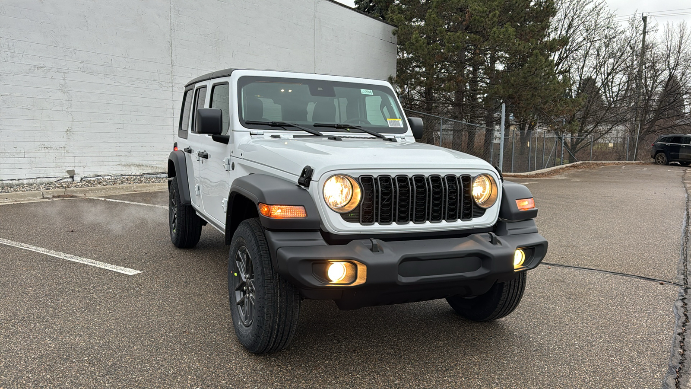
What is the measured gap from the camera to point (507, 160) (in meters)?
19.3

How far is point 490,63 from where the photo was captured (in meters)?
19.2

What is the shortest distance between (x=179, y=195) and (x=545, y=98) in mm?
16141

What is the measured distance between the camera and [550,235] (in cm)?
723

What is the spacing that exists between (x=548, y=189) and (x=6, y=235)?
40.7 ft

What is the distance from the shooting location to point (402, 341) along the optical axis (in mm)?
3473

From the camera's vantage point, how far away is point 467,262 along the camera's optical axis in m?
2.92

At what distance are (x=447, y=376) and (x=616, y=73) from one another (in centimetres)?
3246

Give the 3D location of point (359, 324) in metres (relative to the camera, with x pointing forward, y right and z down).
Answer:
(3.77, 0.11, 0.98)

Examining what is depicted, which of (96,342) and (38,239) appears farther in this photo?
(38,239)

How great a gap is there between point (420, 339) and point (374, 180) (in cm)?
131

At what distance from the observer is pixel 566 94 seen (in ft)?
78.8

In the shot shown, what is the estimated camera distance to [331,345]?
3.38m

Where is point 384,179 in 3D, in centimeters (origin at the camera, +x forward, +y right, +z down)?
(294, 23, -9)

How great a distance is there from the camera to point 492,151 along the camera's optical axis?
1905 cm

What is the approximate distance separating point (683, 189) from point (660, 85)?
871 inches

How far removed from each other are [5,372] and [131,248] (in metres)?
3.07

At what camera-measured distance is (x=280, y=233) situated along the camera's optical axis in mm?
2814

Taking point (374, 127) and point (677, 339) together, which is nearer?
point (677, 339)

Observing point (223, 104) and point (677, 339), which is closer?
point (677, 339)

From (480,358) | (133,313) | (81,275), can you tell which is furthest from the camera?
(81,275)

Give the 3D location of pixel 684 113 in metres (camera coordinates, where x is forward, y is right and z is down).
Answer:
(32.06, 21.77, -5.18)

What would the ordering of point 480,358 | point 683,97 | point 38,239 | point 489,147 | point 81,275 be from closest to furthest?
point 480,358 < point 81,275 < point 38,239 < point 489,147 < point 683,97
